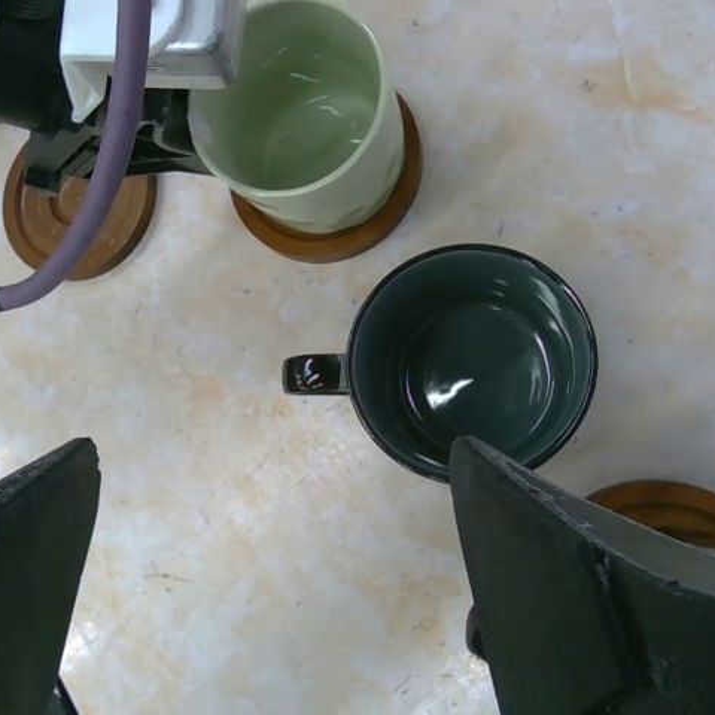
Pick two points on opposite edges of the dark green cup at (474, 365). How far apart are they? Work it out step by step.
Real size ≈ 9.0 cm
Opposite edges: (366, 298), (576, 429)
Size in pixels = sqrt((576 - 366)^2 + (429 - 298)^2) = 248 px
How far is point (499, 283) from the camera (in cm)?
27.3
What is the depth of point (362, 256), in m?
0.354
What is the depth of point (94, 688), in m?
0.379
